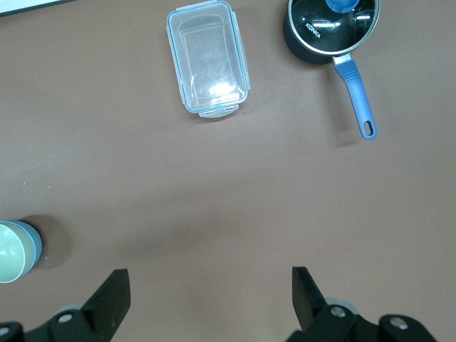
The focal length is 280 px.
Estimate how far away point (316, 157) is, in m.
0.620
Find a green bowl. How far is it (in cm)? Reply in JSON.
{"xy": [8, 251], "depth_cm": 61.7}
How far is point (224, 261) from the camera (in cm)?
64.9
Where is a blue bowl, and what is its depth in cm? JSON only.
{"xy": [38, 245], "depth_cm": 62.3}
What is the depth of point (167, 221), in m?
0.644
